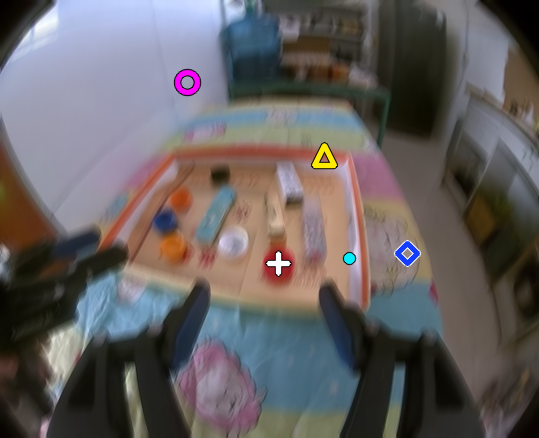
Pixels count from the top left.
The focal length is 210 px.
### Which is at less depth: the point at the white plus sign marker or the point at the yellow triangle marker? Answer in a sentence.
Measured from the camera, the closer of the point at the white plus sign marker and the point at the yellow triangle marker is the point at the white plus sign marker.

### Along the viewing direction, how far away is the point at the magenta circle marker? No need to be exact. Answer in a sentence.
The point at the magenta circle marker lies at roughly 509mm from the camera.

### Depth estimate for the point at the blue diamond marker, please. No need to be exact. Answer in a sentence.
By my estimate, the point at the blue diamond marker is 201mm from the camera.

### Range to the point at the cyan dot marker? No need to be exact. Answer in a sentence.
From the viewpoint of this photo, the point at the cyan dot marker is 203mm away.

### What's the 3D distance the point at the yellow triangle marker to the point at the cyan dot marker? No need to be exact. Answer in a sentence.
In the real scene, the point at the yellow triangle marker and the point at the cyan dot marker are separated by 164mm, point to point.

